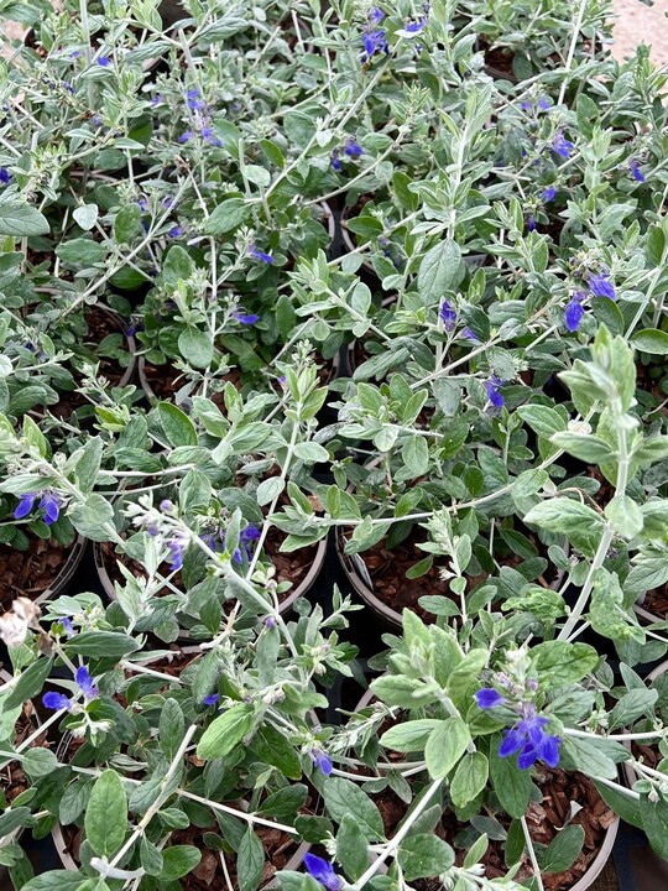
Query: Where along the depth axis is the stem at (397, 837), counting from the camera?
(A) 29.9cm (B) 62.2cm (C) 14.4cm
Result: (B)
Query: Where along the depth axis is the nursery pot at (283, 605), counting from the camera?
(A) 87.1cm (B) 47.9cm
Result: (A)
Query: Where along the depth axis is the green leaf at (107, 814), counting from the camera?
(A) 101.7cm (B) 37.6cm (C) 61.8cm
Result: (C)
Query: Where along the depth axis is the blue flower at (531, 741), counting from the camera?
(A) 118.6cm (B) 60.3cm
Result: (B)
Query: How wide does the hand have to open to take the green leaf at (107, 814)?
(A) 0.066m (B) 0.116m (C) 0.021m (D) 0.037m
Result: (C)
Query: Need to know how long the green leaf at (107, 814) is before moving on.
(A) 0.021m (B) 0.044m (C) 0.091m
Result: (B)
